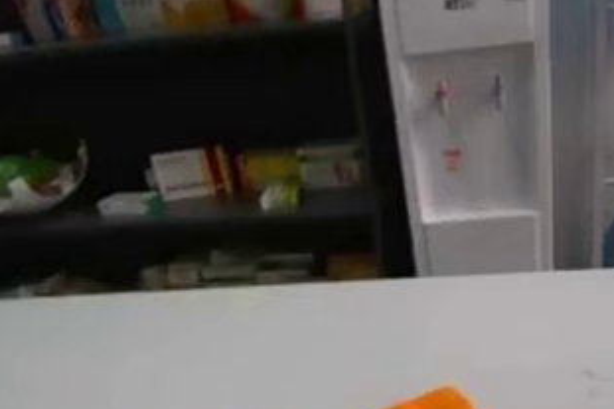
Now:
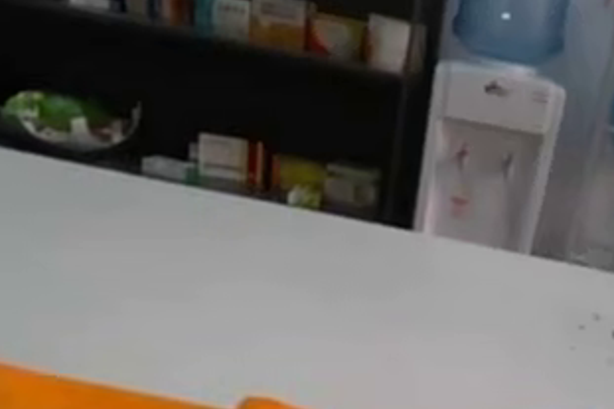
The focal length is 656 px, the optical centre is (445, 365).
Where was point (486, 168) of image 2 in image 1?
[474, 103]
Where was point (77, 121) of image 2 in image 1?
[15, 183]
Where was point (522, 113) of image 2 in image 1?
[498, 22]
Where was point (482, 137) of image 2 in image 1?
[458, 67]
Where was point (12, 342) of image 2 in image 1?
out of view
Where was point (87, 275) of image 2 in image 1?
out of view
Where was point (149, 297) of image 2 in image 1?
out of view
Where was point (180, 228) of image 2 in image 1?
out of view
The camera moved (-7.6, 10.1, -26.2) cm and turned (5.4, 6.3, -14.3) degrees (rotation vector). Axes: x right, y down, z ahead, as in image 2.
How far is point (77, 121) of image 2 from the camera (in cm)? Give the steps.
Same point in image 1: (15, 183)
Lens distortion: small
With the camera's turn undone = (15, 183) rotated by (-5.4, -6.3, 14.3) degrees = (-25, 123)
Disparity in x = -25 - 77 = -102 px
Pixels from centre = -25 - 445 = -470 px
Depth = (focal length * move right - pixels from centre * move ahead) / disparity = (656 * (-7.6) - (-470) * (-26.2)) / (-102) = (-4985.6 - 12314) / (-102) = -17299.6 / (-102) = 169.6 cm
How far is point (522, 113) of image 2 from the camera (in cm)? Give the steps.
Same point in image 1: (498, 22)
Lens distortion: small
With the camera's turn undone = (498, 22) rotated by (-5.4, -6.3, 14.3) degrees = (497, 113)
Disparity in x = 497 - 522 = -25 px
Pixels from centre = 497 - 445 = 52 px
Depth = (focal length * move right - pixels from centre * move ahead) / disparity = (656 * (-7.6) - 52 * (-26.2)) / (-25) = (-4985.6 - (-1362.4)) / (-25) = -3623.2 / (-25) = 144.9 cm
